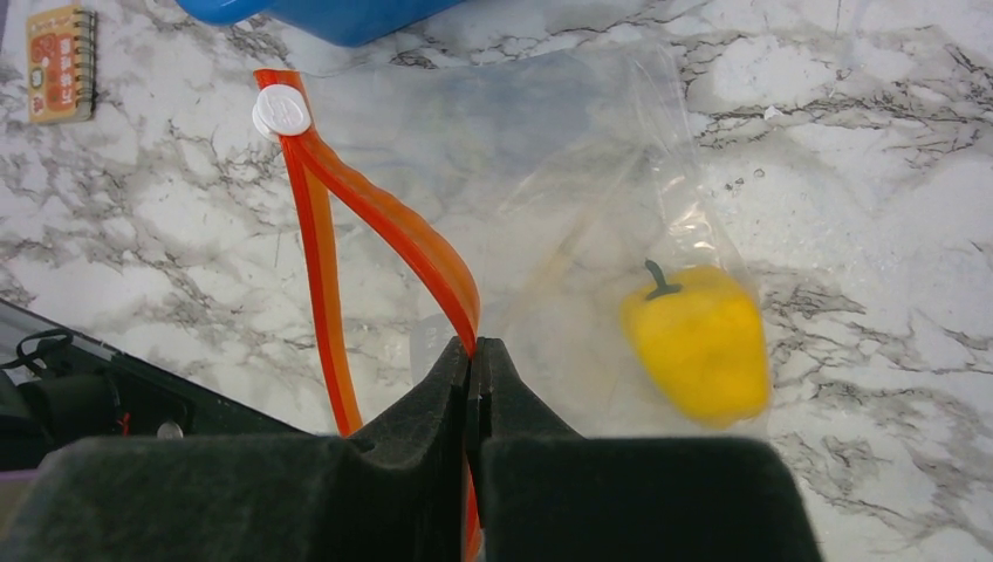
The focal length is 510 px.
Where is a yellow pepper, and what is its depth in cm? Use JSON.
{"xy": [691, 319], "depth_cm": 28.6}
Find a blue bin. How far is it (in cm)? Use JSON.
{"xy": [349, 22], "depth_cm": 34.4}
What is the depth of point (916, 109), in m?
0.286
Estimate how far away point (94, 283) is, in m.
0.483
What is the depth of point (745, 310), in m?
0.280
